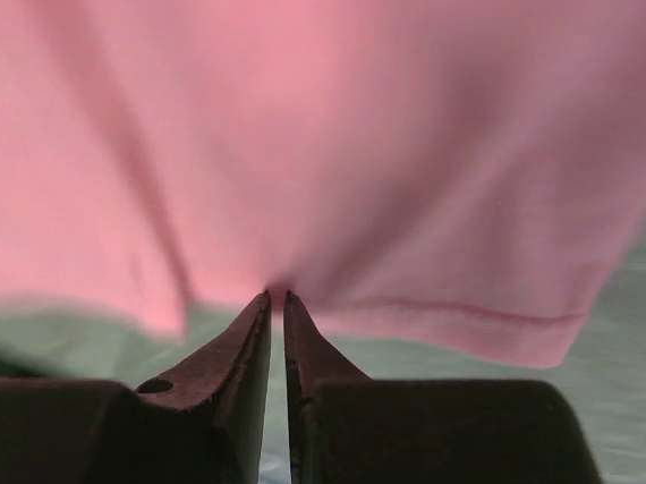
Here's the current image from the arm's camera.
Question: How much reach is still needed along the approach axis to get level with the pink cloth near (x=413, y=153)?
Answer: 7 mm

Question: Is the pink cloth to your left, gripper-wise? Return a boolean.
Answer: False

